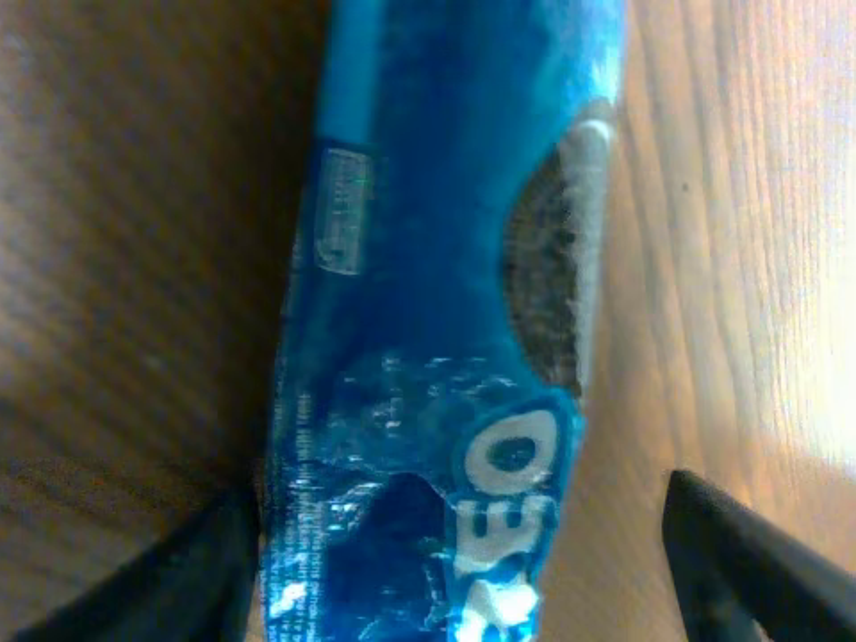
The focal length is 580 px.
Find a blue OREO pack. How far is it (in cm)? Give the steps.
Pixel: (436, 348)
Opposite edges: (286, 304), (590, 336)
Apparent size = √((590 − 286)² + (336 − 304)²) = 306 px
Physical size ≈ 4.3 cm
Distance = focal length × physical size ÷ apparent size = 580 × 4.3 ÷ 306 = 8.2 cm
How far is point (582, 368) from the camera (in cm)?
8.5
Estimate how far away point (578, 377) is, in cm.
8.5
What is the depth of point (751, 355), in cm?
22.3
